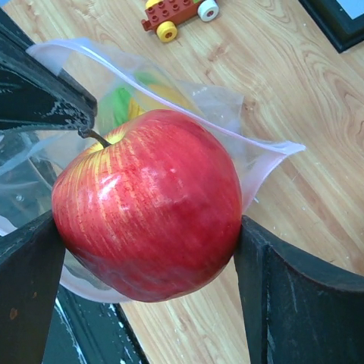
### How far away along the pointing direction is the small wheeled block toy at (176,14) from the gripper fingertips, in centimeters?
37.8

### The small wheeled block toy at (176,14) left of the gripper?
no

